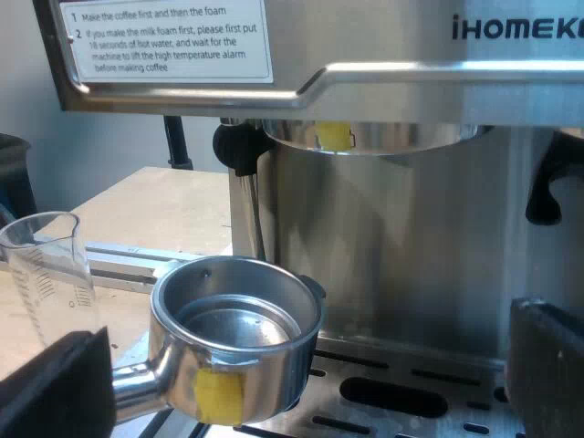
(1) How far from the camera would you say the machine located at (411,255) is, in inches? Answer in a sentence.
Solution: The machine located at (411,255) has a depth from the camera of 11.8 in.
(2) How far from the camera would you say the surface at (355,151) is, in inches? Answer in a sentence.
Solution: The surface at (355,151) has a depth from the camera of 7.4 in.
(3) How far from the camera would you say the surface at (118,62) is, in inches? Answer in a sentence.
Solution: The surface at (118,62) has a depth from the camera of 7.1 in.
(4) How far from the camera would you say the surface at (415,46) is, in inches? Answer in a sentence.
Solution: The surface at (415,46) has a depth from the camera of 5.8 in.
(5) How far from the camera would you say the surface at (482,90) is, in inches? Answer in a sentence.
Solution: The surface at (482,90) has a depth from the camera of 5.8 in.
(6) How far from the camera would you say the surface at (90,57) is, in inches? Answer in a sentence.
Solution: The surface at (90,57) has a depth from the camera of 7.2 in.
